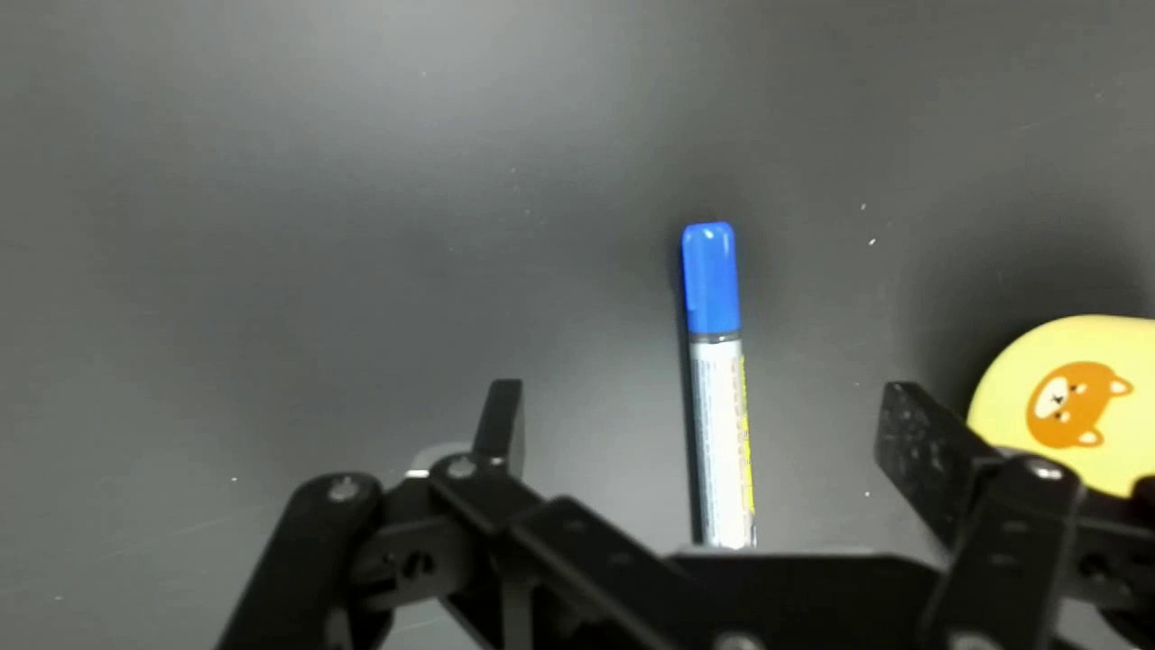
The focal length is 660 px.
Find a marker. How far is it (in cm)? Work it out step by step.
Location: (707, 237)
Opposite edges: (693, 387), (744, 384)
Size in the image = √((744 − 693)² + (387 − 384)²) = 51 px
Real size ≈ 1.8 cm
Distance = focal length × real size ÷ size in the image = 660 × 1.8 ÷ 51 = 23.3 cm
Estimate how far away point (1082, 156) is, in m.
0.25
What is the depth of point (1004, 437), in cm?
22.7
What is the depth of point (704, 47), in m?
0.23
